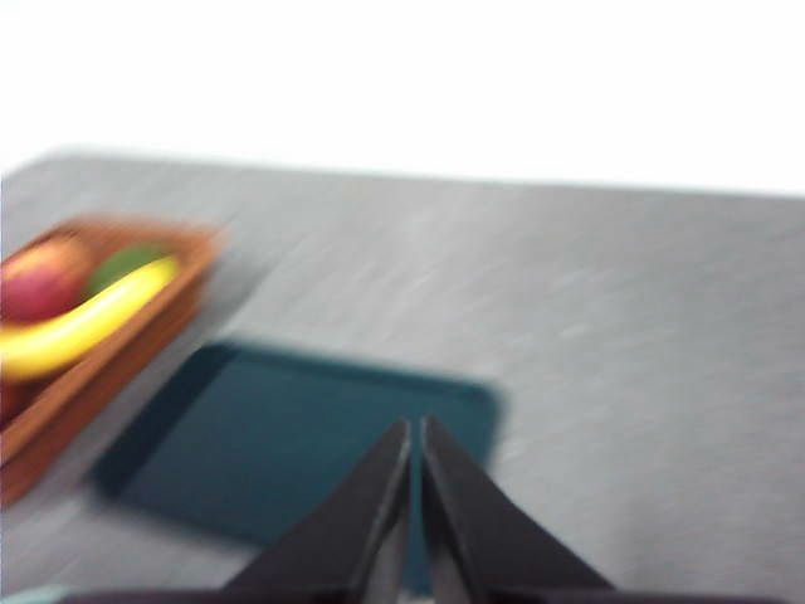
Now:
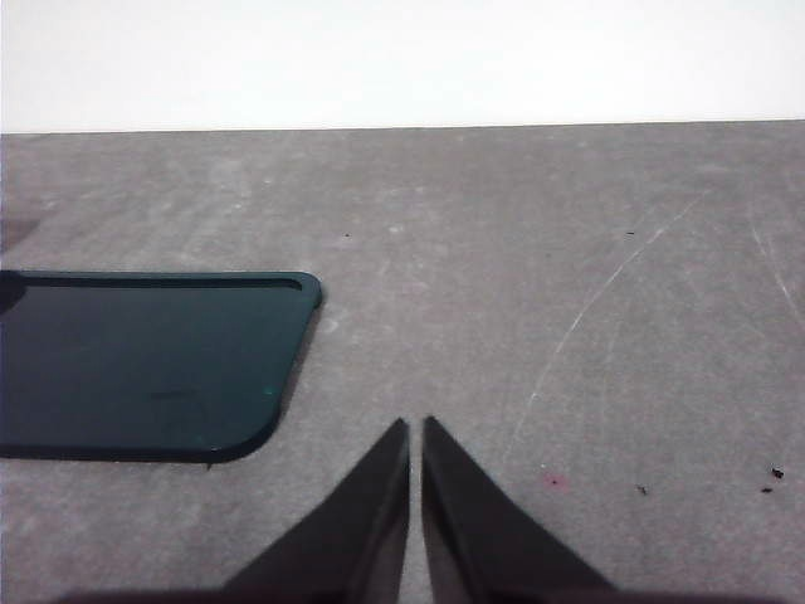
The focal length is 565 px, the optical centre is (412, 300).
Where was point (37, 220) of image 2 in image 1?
[260, 273]
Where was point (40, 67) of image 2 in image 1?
[259, 107]
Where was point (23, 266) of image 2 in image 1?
[254, 327]
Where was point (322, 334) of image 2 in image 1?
[502, 457]
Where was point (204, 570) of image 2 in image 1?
out of view
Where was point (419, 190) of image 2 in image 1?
[596, 279]
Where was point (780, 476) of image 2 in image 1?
out of view
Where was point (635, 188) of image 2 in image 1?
out of view
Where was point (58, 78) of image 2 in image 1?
[273, 118]
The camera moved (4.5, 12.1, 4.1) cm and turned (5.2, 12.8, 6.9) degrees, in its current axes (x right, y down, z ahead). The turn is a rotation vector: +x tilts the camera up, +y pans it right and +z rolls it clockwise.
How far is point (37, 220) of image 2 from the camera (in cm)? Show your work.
Same point in image 1: (260, 273)
Lens distortion: small
With the camera's turn undone = (260, 273) rotated by (-5.2, -12.8, -6.9) degrees = (114, 353)
Shift in y = 353 - 220 = 133 px
Pixels from centre = 353 - 300 = 53 px
Depth = (focal length * move down - pixels from centre * move ahead) / shift = (565 * 12.1 - 53 * 4.1) / 133 = (6836.5 - 217.3) / 133 = 6619.2 / 133 = 49.8 cm
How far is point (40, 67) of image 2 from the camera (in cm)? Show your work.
Same point in image 1: (259, 107)
Lens distortion: small
With the camera's turn undone = (259, 107) rotated by (-5.2, -12.8, -6.9) degrees = (97, 176)
Shift in y = 176 - 67 = 109 px
Pixels from centre = 176 - 300 = -124 px
Depth = (focal length * move down - pixels from centre * move ahead) / shift = (565 * 12.1 - (-124) * 4.1) / 109 = (6836.5 - (-508.4)) / 109 = 7344.9 / 109 = 67.4 cm
